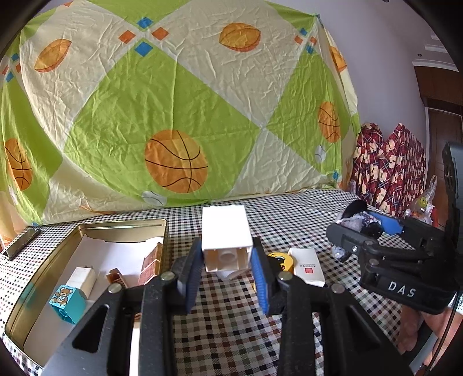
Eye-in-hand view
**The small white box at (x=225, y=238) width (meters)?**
~0.031 m

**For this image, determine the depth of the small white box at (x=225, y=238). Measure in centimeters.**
~10.8 cm

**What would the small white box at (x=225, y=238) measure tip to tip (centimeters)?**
~4.7 cm

